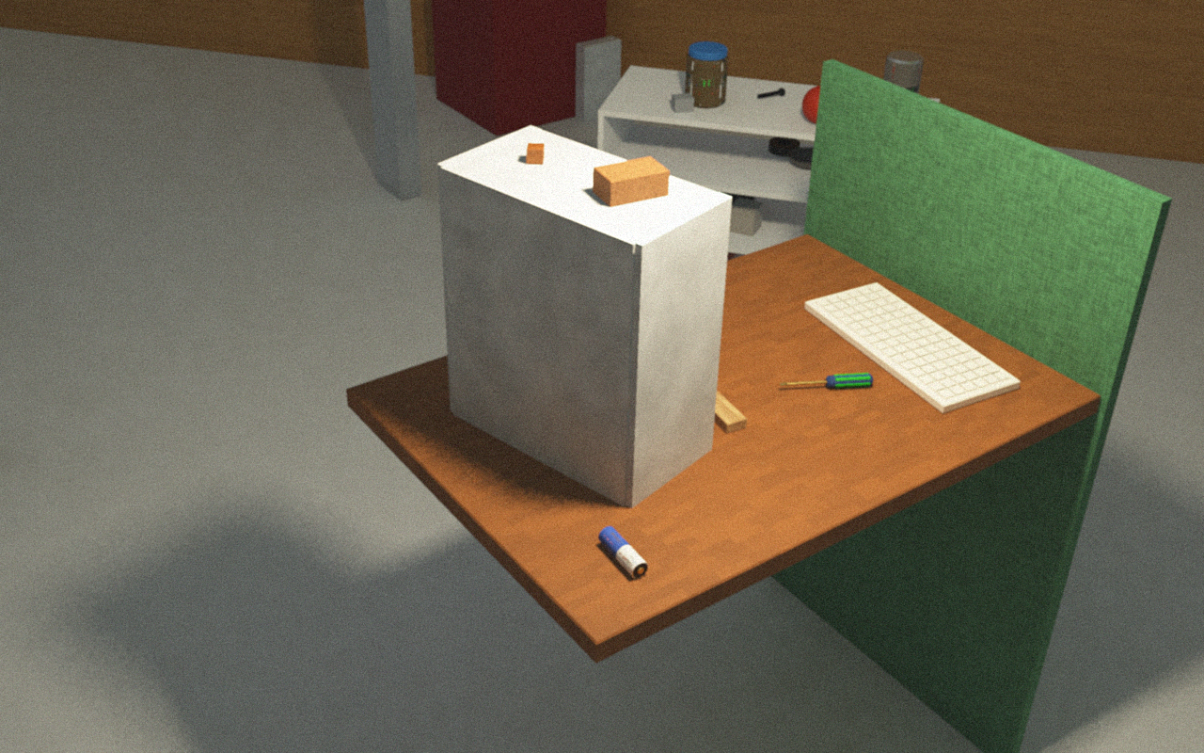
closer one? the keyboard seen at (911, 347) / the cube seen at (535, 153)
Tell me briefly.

Closer: the cube

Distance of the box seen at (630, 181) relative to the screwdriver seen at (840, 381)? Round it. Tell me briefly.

0.5m

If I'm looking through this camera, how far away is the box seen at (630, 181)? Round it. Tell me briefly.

Estimated at 1.4m.

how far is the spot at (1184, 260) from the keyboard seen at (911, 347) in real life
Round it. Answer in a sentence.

My estimate is 2.2m.

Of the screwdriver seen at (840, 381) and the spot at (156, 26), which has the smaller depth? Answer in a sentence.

Pretty sure it's the screwdriver seen at (840, 381).

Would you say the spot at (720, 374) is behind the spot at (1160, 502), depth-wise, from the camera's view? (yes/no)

No

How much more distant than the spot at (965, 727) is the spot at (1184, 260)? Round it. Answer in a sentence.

The spot at (1184, 260) is farther by 1.5m.

